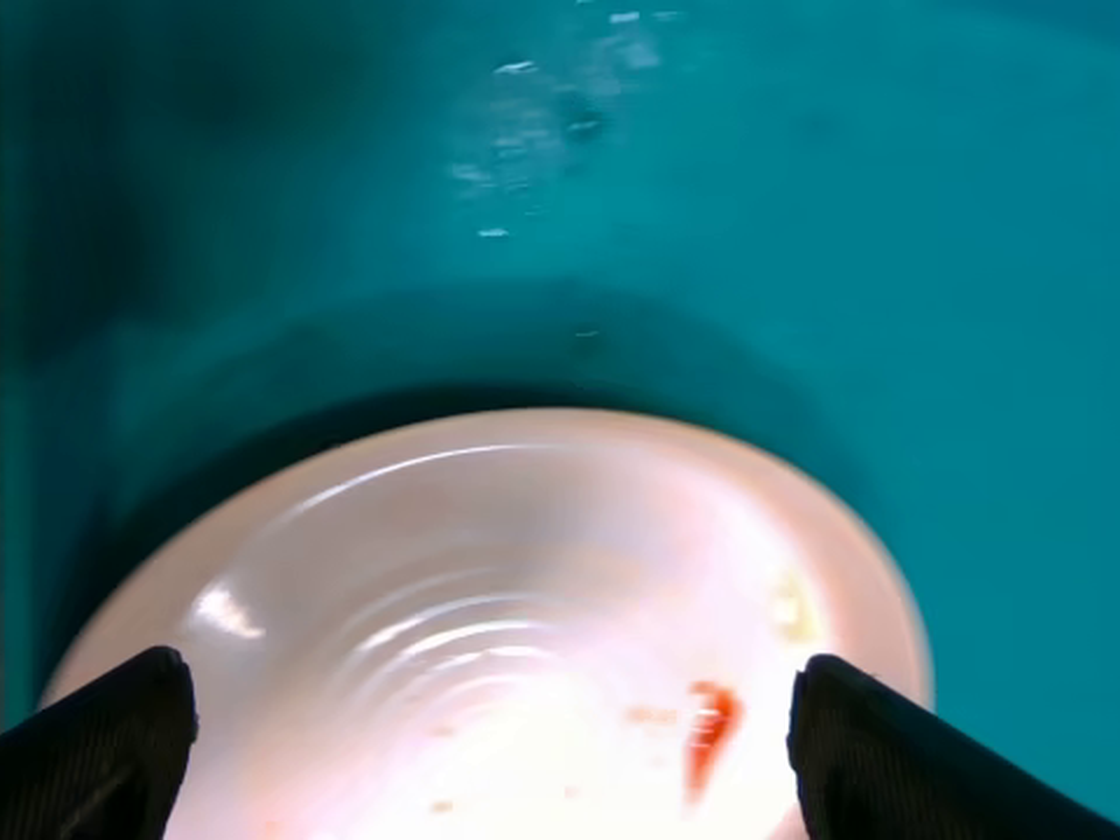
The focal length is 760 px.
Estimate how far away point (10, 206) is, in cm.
12.1
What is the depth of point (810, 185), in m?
0.142
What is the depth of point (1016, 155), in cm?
14.7
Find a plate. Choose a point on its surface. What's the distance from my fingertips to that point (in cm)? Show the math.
Where the fingertips would meet: pixel (486, 690), depth ≈ 9.5 cm
Plate: pixel (456, 607), depth ≈ 15.7 cm
Ahead = object depth − fingertip depth = 15.7 − 9.5 = 6.2 cm
Right of the fingertips ≈ -0.7 cm
Down from the fingertips ≈ 0.5 cm
Total distance = √(ahead² + right² + down²) = √(6.2² + (-0.7)² + 0.5²) = 6.3 cm
